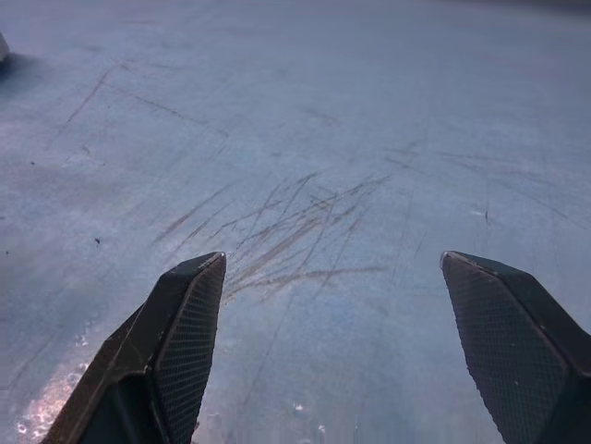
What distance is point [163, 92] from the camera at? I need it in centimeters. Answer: 23.8 cm
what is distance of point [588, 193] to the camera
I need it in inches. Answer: 7.5 in
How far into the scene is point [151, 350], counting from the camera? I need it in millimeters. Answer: 62 mm
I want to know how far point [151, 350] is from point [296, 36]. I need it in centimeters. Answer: 30.7 cm
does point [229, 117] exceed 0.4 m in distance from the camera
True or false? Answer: false
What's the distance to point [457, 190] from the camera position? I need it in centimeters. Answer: 18.8 cm
